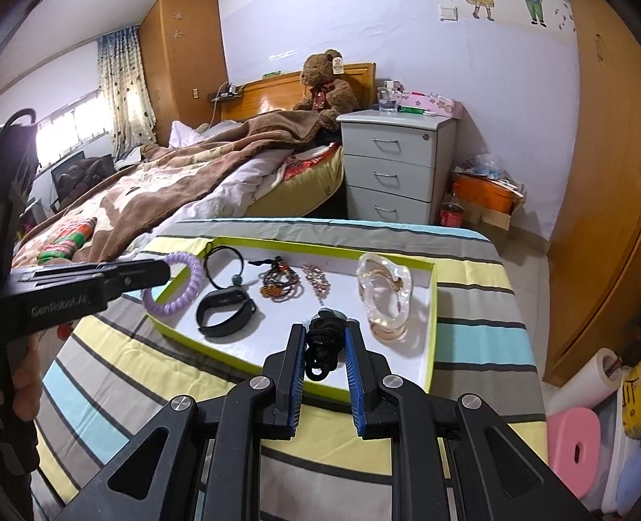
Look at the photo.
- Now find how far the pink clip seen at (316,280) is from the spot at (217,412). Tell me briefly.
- Looks like 227 mm.
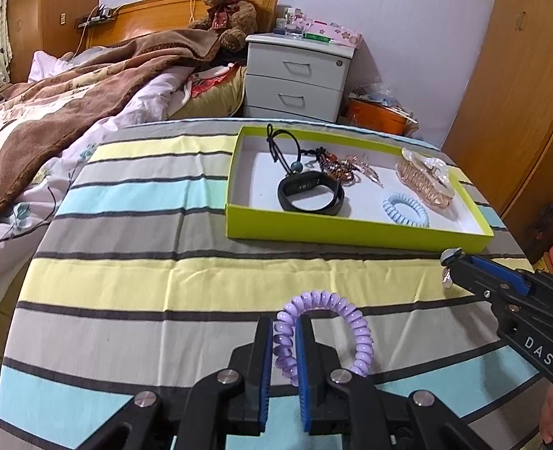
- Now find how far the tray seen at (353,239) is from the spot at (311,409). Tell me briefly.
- Looks like 173 mm.
